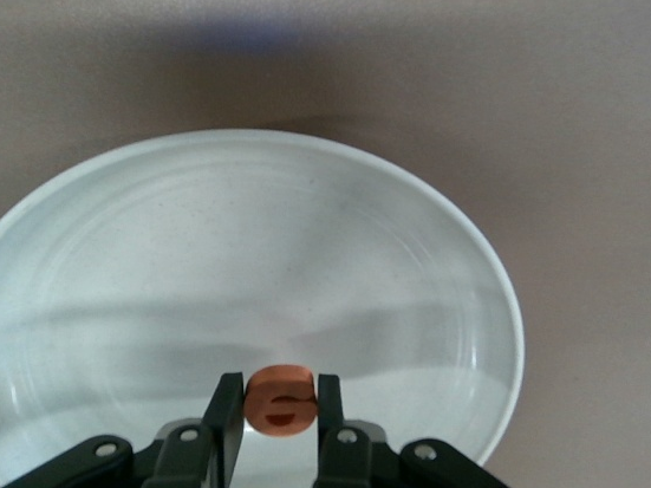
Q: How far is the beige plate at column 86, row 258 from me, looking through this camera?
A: ~152 millimetres.
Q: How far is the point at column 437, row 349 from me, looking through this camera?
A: ~180 millimetres.
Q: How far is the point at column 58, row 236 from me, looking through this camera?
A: ~141 millimetres.
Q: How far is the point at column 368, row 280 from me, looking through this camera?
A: ~168 millimetres.
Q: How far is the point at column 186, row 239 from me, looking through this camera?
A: ~153 millimetres.
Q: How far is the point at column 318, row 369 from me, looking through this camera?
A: ~183 millimetres.
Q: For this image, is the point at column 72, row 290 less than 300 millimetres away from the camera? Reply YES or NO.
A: YES.
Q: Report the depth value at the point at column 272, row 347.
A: ~176 millimetres.
